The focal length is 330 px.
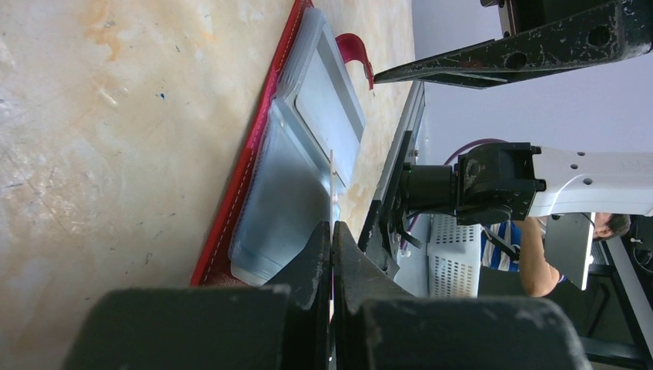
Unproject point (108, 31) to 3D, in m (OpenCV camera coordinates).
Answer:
(-0.056, -0.039, 0.083)

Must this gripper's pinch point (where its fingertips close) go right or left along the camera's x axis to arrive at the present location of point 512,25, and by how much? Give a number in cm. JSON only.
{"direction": "right", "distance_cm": 10.6}

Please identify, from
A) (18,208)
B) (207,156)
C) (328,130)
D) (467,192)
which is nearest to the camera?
(18,208)

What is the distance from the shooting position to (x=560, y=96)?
1.961 ft

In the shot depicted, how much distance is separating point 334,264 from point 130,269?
57mm

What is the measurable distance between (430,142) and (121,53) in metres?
0.704

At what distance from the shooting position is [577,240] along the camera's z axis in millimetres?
923

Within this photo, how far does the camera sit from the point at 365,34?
29.2 centimetres

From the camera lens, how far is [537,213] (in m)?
0.354

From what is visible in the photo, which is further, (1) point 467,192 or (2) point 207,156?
(1) point 467,192

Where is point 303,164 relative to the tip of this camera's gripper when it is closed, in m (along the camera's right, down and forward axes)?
(-0.014, -0.030, 0.019)

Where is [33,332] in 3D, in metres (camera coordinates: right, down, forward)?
(-0.064, 0.032, 0.071)

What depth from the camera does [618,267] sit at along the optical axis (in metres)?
4.094

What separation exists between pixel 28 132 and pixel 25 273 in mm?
30

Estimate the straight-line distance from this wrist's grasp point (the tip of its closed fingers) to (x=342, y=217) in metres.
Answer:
0.100

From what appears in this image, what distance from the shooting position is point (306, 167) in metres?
0.171

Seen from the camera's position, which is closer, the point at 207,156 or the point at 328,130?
the point at 207,156

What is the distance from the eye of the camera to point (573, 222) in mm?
940

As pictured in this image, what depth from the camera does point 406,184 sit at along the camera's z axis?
40.9 cm

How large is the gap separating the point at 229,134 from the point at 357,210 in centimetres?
17.4

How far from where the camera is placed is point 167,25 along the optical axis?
100 mm

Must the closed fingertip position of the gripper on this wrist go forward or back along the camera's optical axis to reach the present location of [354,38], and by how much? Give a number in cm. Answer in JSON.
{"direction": "forward", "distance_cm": 5.9}

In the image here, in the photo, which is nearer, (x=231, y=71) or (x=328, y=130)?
(x=231, y=71)

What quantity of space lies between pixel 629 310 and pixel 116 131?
543.9 centimetres

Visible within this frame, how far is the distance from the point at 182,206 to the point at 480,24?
0.621 metres

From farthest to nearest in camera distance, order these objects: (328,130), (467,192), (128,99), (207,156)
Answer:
1. (467,192)
2. (328,130)
3. (207,156)
4. (128,99)

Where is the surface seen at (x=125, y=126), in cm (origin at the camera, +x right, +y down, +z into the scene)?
(-5.5, -1.6, 8.8)
